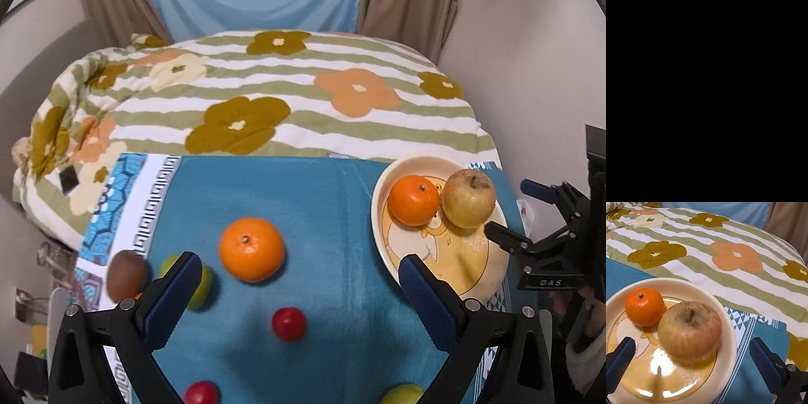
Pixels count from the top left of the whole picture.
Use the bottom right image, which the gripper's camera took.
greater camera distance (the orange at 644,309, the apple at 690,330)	the orange
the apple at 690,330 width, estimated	2.7 inches
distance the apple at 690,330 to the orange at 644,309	2.8 inches
